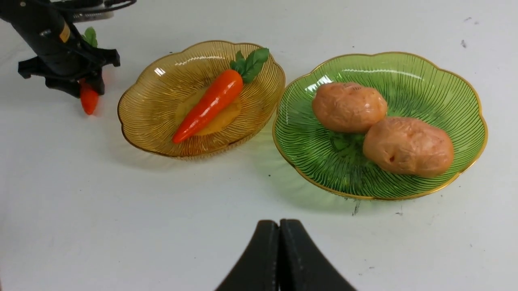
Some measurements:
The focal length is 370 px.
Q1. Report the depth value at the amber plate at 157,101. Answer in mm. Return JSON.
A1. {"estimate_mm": 549}

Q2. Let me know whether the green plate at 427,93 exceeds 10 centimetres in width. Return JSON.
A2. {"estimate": true}

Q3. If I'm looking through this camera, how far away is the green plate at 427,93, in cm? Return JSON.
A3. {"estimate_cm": 49.2}

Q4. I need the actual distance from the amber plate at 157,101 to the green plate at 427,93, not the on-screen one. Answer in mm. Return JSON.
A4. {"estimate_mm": 382}

